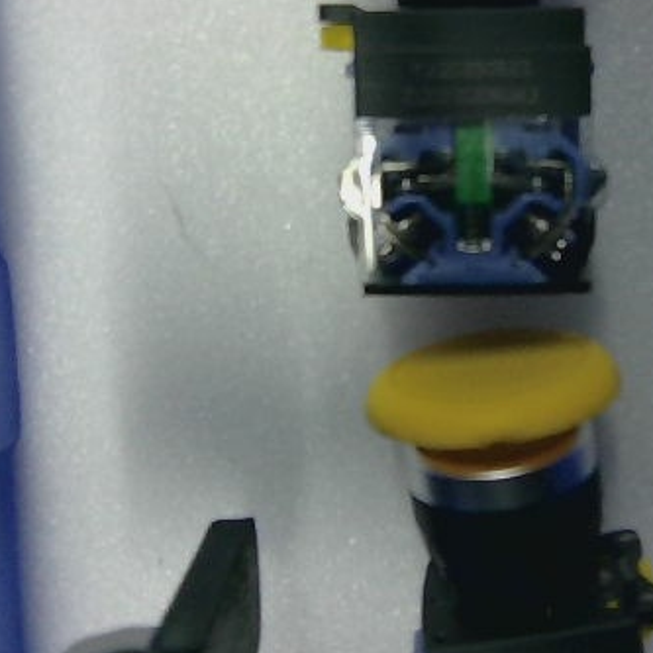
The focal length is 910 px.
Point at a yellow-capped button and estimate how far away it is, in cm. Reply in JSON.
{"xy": [495, 387], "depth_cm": 13.4}
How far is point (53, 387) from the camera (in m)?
0.160
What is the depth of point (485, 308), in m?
0.158
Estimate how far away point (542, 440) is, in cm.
13.2
